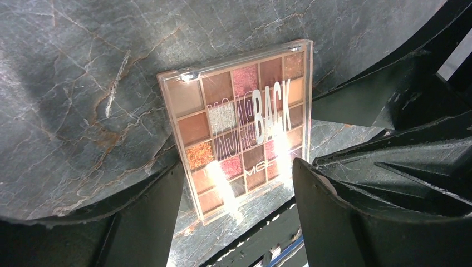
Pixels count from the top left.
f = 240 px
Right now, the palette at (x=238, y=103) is 3.8 centimetres from the gripper tips.
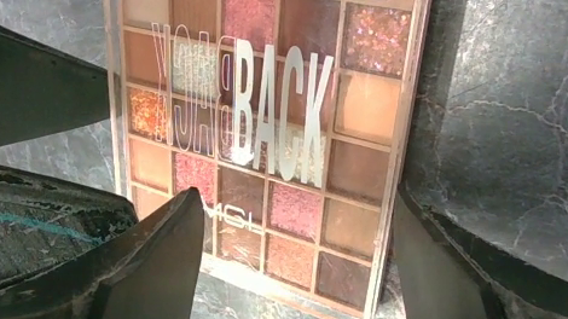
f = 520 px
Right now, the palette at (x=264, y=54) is 4.2 centimetres from the gripper tips.
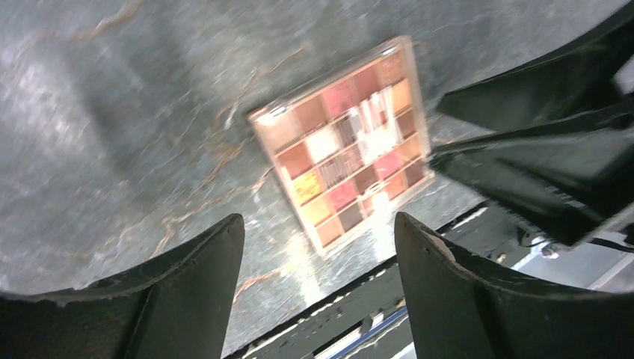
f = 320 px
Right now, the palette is 6.6 centimetres from the gripper tips.
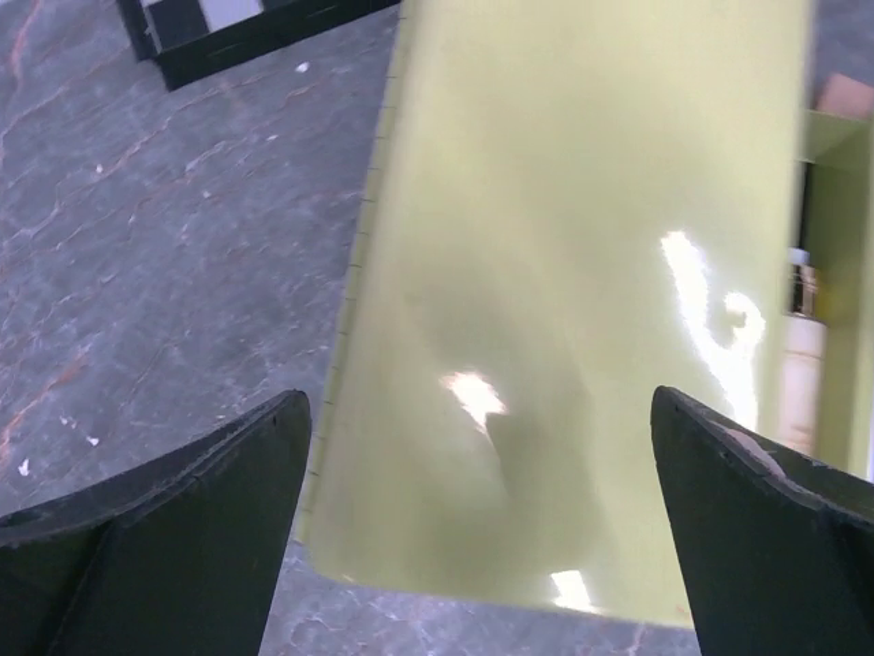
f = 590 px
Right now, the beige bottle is 24.4 centimetres from the gripper tips.
